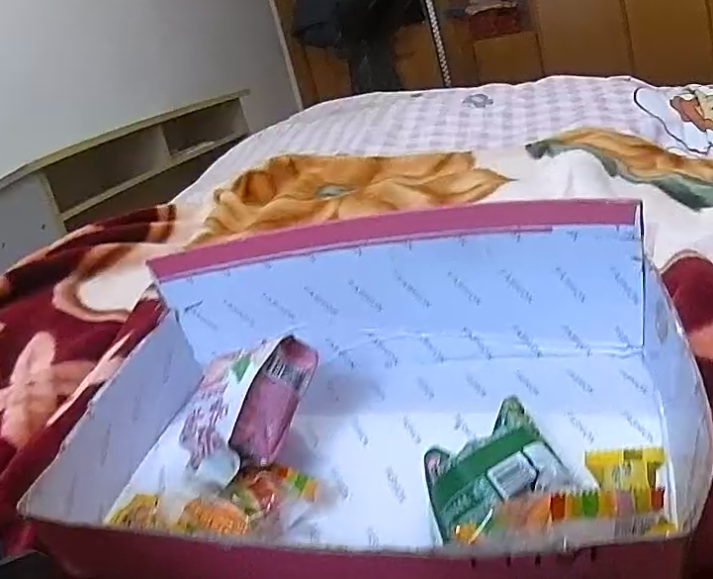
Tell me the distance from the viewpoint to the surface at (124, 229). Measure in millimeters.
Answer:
Around 712 mm.
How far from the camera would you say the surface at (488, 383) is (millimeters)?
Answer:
I'd say 300 mm.
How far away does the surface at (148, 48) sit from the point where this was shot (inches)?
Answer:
92.5 in or so.
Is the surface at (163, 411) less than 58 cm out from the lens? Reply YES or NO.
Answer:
YES.
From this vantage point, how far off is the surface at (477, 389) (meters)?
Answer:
Its depth is about 0.297 m.
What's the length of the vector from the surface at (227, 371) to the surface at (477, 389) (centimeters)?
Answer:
I get 12.2 cm.
